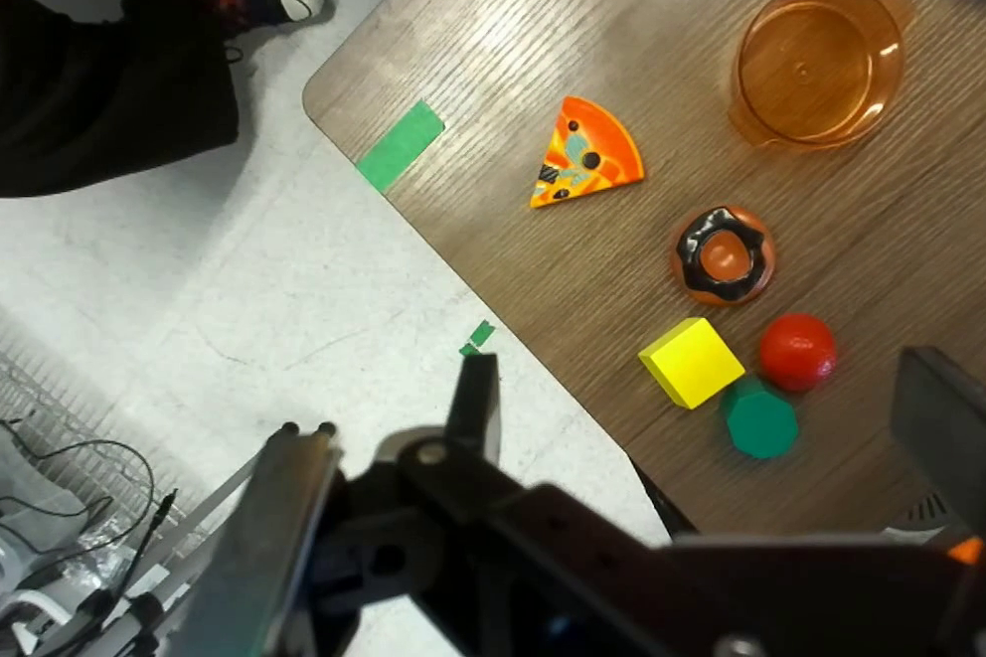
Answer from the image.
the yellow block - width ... 46 millimetres
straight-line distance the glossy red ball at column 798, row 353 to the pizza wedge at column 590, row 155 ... 163 millimetres
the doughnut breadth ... 57 millimetres
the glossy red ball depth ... 408 millimetres
